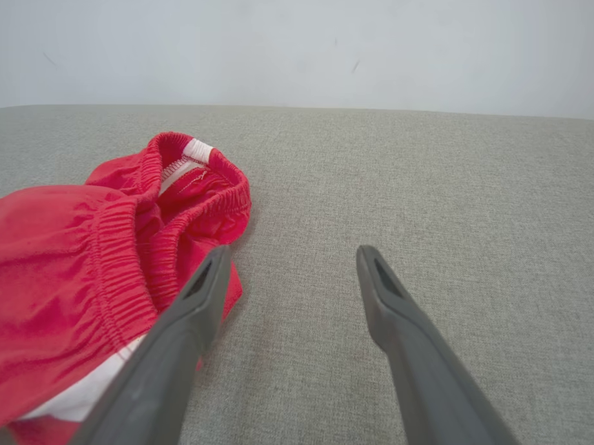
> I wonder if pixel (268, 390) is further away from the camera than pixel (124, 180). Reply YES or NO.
NO.
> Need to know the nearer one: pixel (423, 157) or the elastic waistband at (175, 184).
elastic waistband at (175, 184)
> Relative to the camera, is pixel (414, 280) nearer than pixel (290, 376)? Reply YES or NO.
NO.
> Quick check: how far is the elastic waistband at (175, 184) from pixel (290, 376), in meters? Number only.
0.144
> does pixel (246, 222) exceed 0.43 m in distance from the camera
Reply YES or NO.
NO.
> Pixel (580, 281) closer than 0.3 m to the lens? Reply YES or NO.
YES.
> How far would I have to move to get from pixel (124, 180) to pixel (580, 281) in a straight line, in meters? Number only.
0.283
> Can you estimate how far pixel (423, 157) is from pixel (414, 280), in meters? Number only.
0.131
